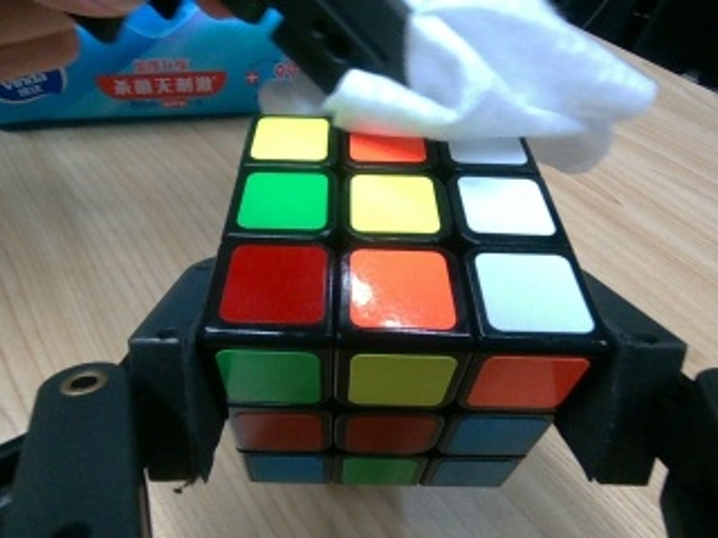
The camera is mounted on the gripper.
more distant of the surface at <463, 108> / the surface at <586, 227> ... The surface at <586, 227>.
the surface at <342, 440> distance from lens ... 84 mm.
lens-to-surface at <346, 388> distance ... 73 mm.
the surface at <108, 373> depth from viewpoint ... 64 mm.
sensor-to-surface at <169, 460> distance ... 70 mm.
